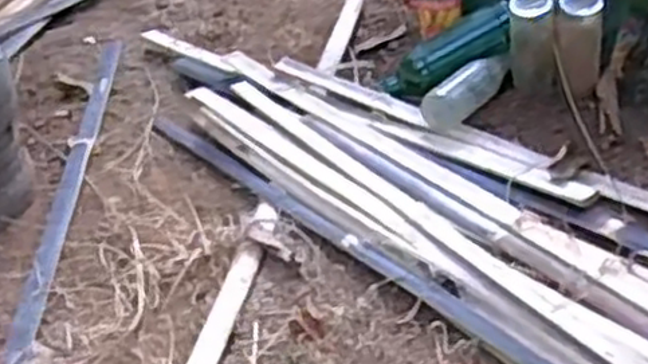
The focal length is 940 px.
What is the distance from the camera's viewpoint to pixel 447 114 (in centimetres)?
131.9

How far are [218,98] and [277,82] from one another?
97 mm

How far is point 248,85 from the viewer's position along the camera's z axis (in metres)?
1.472

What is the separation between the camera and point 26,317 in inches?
43.37

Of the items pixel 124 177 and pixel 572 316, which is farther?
pixel 124 177

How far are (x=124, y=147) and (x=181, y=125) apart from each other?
9.5 cm

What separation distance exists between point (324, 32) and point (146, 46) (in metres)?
0.328

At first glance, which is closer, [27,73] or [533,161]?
[533,161]

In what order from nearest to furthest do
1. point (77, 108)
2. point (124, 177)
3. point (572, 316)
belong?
1. point (572, 316)
2. point (124, 177)
3. point (77, 108)

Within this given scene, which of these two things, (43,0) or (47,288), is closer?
(47,288)

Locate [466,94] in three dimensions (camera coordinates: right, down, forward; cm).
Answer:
(19.9, -12.3, 132.8)

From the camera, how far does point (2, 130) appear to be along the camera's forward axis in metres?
1.219

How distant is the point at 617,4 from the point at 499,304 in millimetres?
542

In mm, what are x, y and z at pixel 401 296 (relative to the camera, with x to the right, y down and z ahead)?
(89, 131, 1097)

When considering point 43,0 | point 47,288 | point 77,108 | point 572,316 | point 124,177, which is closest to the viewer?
point 572,316

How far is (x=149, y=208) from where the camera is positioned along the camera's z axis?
4.203 feet

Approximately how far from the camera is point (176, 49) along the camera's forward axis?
5.457 ft

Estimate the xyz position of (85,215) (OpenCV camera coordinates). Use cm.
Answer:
(-32.6, 4.6, 126.7)

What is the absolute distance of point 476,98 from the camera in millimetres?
1336

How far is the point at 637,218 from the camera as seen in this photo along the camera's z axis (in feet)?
3.882

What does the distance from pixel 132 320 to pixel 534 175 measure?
1.764 feet

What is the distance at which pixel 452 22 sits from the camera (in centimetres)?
141.8

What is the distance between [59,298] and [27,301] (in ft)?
0.127
